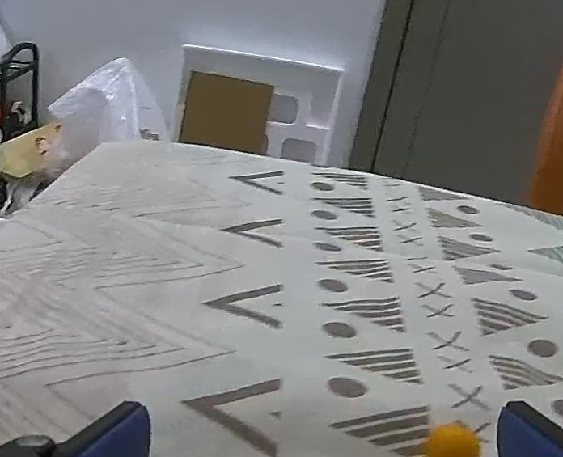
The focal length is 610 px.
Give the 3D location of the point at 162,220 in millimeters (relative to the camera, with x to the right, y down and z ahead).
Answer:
(-81, -6, 406)

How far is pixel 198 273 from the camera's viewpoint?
0.356 m

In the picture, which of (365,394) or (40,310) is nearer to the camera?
(365,394)

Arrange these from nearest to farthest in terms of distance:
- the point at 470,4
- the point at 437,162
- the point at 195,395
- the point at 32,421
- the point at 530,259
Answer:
the point at 32,421, the point at 195,395, the point at 530,259, the point at 470,4, the point at 437,162

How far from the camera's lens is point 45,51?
172.0cm

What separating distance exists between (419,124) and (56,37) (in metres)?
1.134

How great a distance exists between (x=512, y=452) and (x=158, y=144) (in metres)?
0.451

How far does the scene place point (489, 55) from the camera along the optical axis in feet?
5.247

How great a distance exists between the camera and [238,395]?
266 millimetres

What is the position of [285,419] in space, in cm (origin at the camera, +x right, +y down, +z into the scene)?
(0.1, 8.4, 25.8)

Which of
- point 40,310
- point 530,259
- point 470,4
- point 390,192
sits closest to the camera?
point 40,310

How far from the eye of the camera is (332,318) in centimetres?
33.1

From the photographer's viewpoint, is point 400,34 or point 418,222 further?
point 400,34

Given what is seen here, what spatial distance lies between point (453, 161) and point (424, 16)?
1.463 feet

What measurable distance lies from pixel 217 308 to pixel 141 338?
5.0 cm

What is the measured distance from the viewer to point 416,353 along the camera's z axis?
1.031ft

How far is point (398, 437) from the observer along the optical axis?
0.259 m

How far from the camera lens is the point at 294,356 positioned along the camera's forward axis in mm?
297

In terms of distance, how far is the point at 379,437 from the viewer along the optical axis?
25.8cm

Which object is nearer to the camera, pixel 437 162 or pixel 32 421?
pixel 32 421

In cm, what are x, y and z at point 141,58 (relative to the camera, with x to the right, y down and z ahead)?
(-41.8, -50.6, 171.1)

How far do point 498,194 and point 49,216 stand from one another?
5.303ft

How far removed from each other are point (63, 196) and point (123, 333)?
16.1 centimetres
